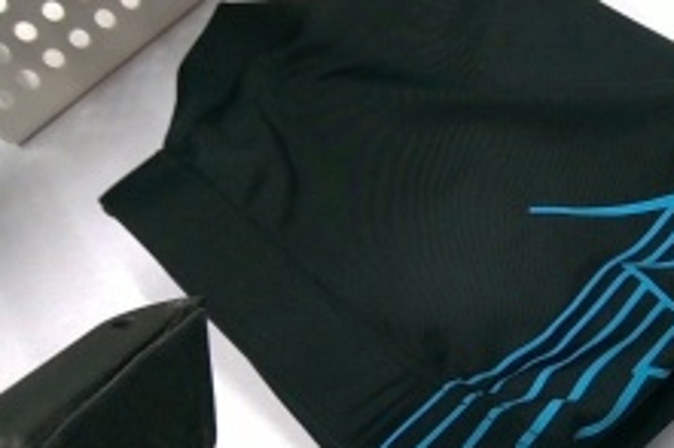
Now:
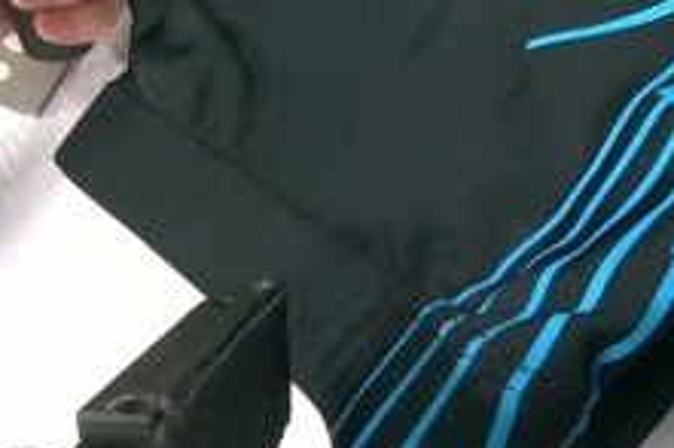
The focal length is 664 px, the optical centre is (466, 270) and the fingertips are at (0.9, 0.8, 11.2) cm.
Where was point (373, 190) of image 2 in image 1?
[396, 288]
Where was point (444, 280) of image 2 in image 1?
[460, 365]
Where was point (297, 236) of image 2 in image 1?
[327, 311]
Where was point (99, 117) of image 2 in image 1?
[153, 177]
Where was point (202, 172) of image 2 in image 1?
[249, 244]
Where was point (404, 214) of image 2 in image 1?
[418, 312]
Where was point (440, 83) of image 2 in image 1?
[461, 222]
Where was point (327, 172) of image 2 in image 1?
[357, 266]
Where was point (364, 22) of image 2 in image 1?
[404, 160]
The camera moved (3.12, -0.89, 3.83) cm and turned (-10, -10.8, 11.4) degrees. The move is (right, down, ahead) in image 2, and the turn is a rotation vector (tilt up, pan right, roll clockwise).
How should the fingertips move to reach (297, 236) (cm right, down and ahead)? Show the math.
Match in image 1: (327, 311)
Lens distortion: small
Without the rotation = (327, 311) rotated by (10, 10.8, -11.4) degrees = (453, 209)
Disparity in x = 453 - 297 = 156 px
Pixels from centre = 453 - 466 = -13 px
Depth = (focal length * move right - pixels from centre * move ahead) / disparity = (664 * 3.12 - (-13) * 3.83) / 156 = (2071.68 - (-49.79)) / 156 = 2121.47 / 156 = 13.6 cm
Right of the camera = (x - centre x) * depth / focal length = (297 - 466) * 13.6 / 664 = -3.5 cm
Down from the camera = (y - centre y) * depth / focal length = (236 - 270) * 13.6 / 664 = -0.7 cm
From the fingertips = (right, down, depth) - fingertips = (-3.5, -0.7, 13.6) - (0.9, 0.8, 11.2) = (-4.4, -1.5, 2.4) cm
Would the fingertips close on that exact spot? no
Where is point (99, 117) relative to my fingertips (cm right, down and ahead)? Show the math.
Match in image 1: (153, 177)
Lens distortion: small
Without the rotation = (153, 177) rotated by (10, 10.8, -11.4) degrees = (265, 116)
Disparity in x = 265 - 99 = 166 px
Pixels from centre = 265 - 466 = -201 px
Depth = (focal length * move right - pixels from centre * move ahead) / disparity = (664 * 3.12 - (-201) * 3.83) / 166 = (2071.68 - (-769.83)) / 166 = 2841.51 / 166 = 17.1 cm
Right of the camera ~ -9.6 cm
Down from the camera ~ -4.0 cm
From the fingertips = (right, down, depth) - fingertips = (-9.6, -4.0, 17.1) - (0.9, 0.8, 11.2) = (-10.5, -4.8, 5.9) cm
Would the fingertips close on that exact spot? no
